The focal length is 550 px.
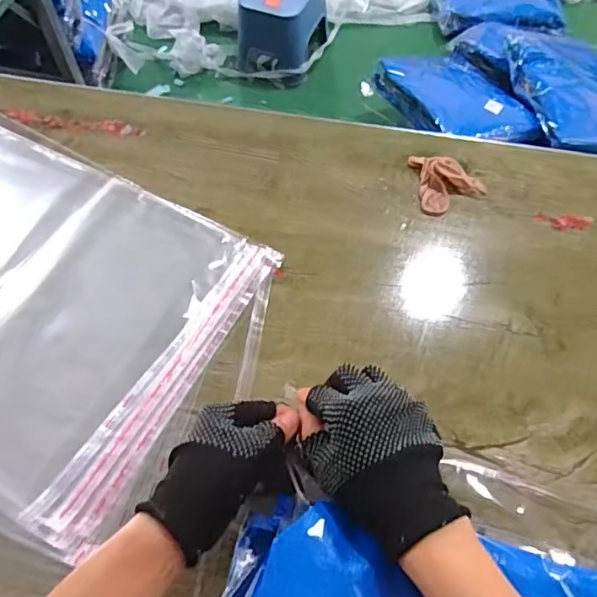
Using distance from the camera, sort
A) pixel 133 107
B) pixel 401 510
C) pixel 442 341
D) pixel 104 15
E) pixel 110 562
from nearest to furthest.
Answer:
pixel 110 562 → pixel 401 510 → pixel 442 341 → pixel 133 107 → pixel 104 15

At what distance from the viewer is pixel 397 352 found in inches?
19.96

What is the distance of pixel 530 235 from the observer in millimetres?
570

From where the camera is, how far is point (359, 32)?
59.24 inches

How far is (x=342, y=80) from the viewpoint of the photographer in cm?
135.7

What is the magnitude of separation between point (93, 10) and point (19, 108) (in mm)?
741

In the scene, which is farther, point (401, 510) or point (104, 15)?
point (104, 15)

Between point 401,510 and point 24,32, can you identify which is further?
point 24,32

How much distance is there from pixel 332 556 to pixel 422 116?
96.1 centimetres

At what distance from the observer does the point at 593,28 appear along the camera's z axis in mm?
1526

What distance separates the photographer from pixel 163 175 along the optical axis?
622 millimetres

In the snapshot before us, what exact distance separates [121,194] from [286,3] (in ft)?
2.938

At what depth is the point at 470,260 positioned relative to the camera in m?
0.556

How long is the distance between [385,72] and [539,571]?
42.51 inches

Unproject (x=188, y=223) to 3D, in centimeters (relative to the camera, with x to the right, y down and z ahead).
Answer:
(-11.5, -7.9, 57.8)

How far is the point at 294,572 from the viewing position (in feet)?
1.141

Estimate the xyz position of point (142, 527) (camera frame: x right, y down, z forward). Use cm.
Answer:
(-9.3, 13.6, 33.8)

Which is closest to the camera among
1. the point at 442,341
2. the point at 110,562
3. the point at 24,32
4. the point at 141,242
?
the point at 110,562

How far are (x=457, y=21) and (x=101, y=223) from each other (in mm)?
1237

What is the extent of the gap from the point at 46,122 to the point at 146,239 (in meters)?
0.233

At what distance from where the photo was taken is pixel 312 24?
1.314m

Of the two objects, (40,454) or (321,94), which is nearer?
(40,454)

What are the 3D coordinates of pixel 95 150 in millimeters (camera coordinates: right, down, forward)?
(-236, -173, 645)
